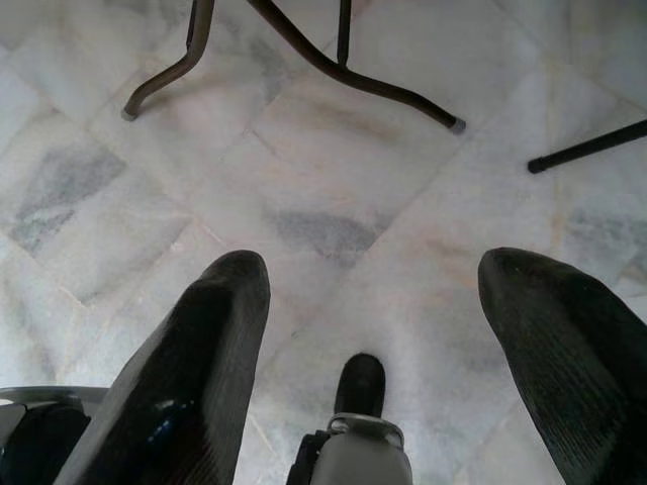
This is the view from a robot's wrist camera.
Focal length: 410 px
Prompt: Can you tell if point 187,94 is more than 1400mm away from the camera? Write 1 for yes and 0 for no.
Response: 0

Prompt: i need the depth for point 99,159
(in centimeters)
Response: Approximately 79.8cm.

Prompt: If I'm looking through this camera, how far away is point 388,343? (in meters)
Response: Approximately 0.645m.

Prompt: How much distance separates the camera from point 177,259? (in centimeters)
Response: Approximately 72.0cm.

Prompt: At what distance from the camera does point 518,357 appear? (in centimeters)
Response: Approximately 8.3cm.

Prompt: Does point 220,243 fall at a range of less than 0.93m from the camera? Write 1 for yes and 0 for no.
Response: 1

